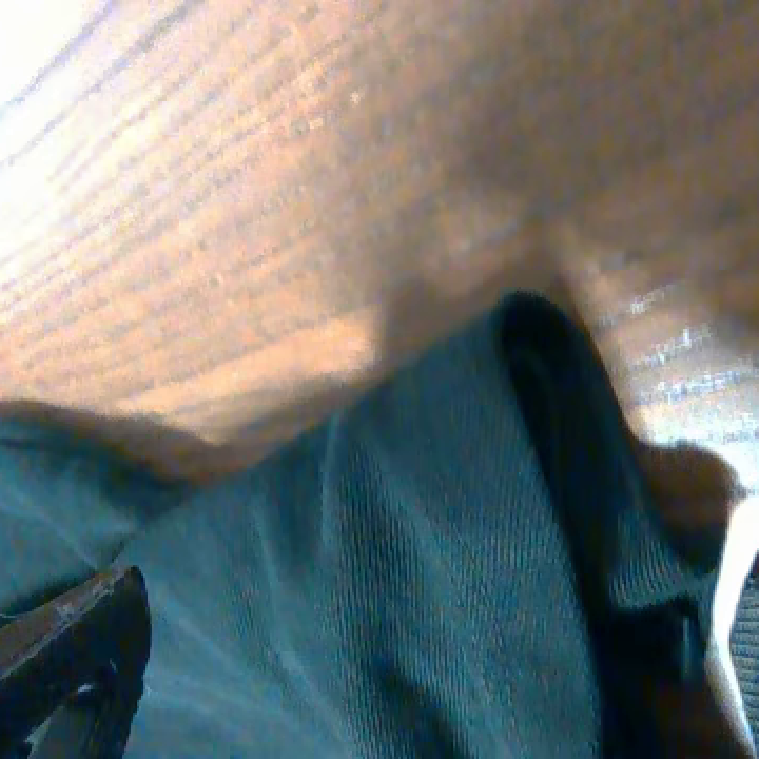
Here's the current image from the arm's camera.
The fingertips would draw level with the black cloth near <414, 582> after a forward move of 8 mm.
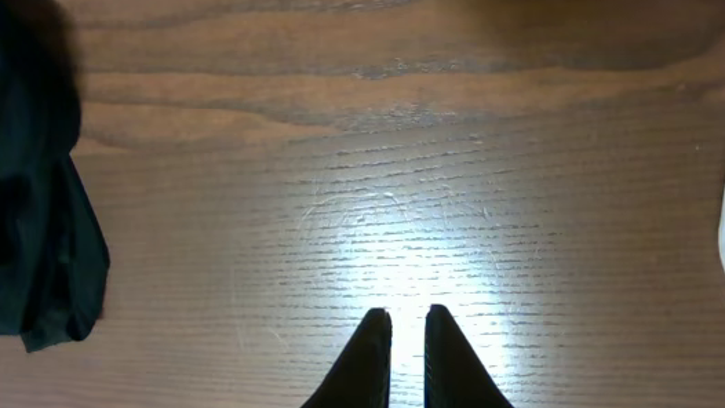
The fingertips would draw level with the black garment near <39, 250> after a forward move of 113 mm.
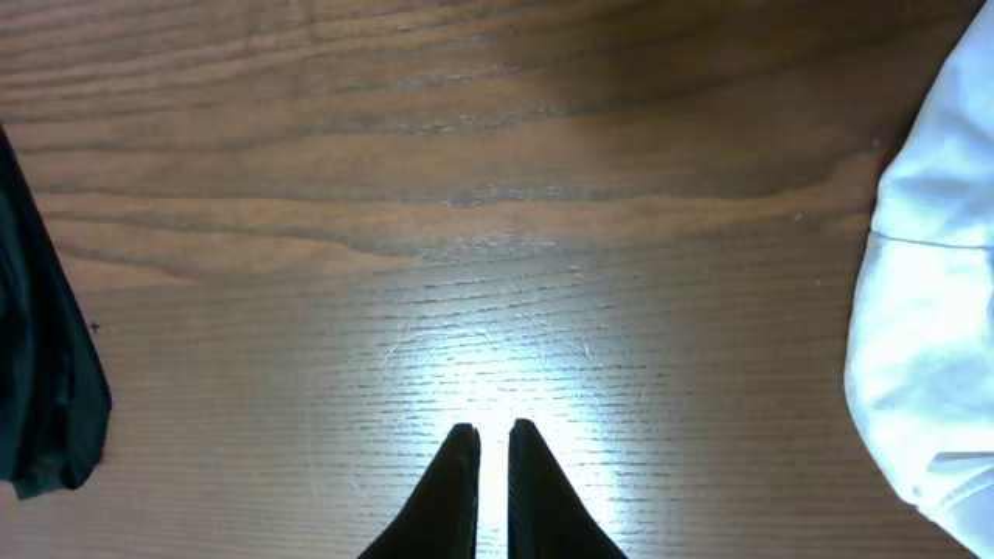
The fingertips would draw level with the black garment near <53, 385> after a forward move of 118 mm.
